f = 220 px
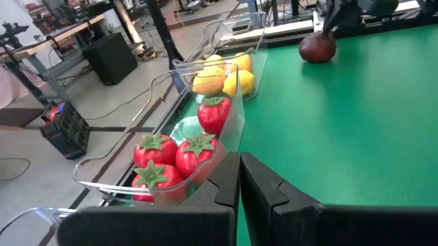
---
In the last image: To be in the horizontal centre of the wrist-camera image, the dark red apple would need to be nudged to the left.
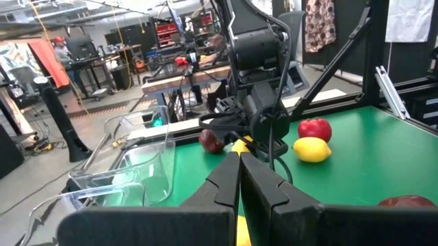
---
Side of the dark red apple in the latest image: right.
